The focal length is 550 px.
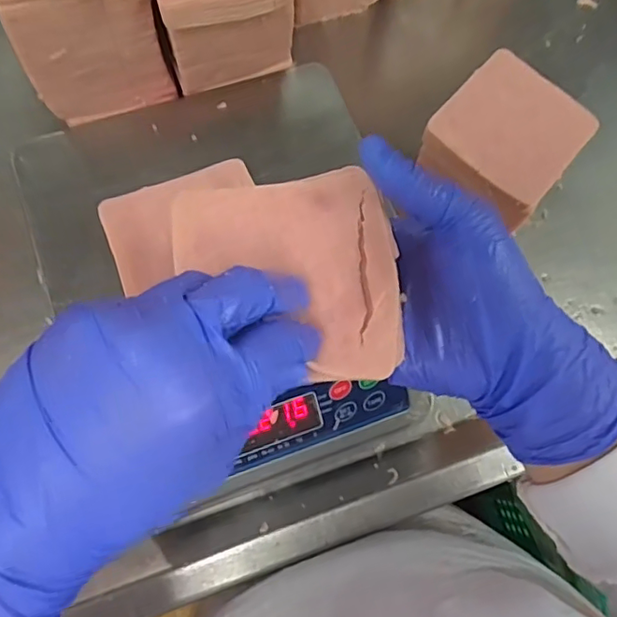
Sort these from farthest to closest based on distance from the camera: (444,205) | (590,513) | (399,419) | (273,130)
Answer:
1. (399,419)
2. (273,130)
3. (590,513)
4. (444,205)

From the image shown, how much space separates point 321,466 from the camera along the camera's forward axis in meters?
0.437

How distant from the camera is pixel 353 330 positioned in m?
0.223

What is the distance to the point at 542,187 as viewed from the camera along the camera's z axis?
362mm

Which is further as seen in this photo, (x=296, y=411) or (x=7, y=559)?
(x=296, y=411)

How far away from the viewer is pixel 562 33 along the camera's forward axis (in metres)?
0.569

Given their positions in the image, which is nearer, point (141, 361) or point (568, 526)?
point (141, 361)

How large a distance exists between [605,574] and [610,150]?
1.380ft

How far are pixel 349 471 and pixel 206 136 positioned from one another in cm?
27.1

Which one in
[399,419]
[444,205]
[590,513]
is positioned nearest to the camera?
[444,205]

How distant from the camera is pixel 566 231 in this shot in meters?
0.503

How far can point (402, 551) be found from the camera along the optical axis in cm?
34.9

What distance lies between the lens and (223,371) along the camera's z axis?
0.513ft

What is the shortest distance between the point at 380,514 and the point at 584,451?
20.8cm

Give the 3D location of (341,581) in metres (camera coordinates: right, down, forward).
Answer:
(0.020, 0.161, 0.325)

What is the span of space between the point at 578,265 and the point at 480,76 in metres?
0.212

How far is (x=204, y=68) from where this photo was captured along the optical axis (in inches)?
15.86

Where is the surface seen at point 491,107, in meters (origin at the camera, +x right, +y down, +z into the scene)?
(0.124, -0.136, 0.372)

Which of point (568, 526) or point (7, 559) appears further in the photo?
point (568, 526)

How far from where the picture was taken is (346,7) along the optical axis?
0.550m

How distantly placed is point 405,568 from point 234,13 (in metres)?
0.356

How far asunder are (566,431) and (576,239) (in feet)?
1.059

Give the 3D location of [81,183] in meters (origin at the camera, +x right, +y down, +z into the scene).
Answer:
(-0.143, -0.079, 0.347)
